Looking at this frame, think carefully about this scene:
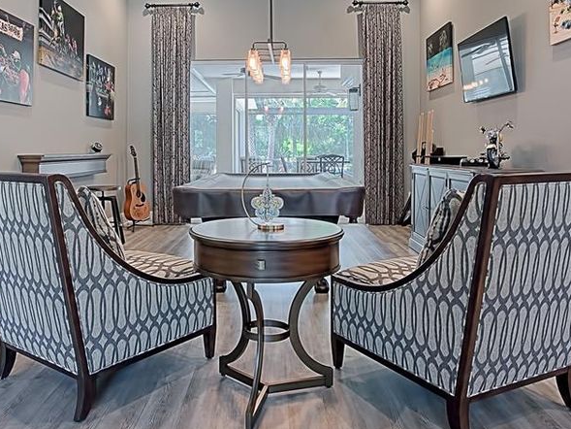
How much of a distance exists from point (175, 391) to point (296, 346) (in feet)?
1.82

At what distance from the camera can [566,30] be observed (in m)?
3.52

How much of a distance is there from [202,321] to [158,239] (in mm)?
3625

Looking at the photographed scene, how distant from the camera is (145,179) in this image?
7.35m

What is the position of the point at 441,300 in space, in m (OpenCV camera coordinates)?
(0.54, 0.29, 1.98)

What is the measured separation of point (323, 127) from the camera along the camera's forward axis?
7966 mm

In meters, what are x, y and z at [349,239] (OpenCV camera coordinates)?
(0.69, 0.26, 6.07)

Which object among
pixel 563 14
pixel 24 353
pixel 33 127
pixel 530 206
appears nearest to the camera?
pixel 530 206

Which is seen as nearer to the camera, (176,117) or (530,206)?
(530,206)

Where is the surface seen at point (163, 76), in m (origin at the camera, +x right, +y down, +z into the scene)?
(-1.66, -1.87, 7.13)

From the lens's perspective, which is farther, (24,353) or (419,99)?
(419,99)

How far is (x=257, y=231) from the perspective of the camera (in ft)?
7.73

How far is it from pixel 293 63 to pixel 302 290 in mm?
5672

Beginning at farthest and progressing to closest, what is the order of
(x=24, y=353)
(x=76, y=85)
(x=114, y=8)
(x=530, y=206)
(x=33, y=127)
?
(x=114, y=8) → (x=76, y=85) → (x=33, y=127) → (x=24, y=353) → (x=530, y=206)

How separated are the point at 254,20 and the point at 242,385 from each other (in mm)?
5728

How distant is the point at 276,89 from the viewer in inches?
317

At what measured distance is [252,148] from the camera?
8.10m

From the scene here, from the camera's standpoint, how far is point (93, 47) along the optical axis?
5.82 meters

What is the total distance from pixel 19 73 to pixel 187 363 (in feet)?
9.05

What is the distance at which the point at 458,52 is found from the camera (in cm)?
572

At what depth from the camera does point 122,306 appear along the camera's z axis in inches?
86.5

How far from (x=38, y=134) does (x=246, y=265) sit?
319cm

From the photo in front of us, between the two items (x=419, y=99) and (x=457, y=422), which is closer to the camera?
(x=457, y=422)
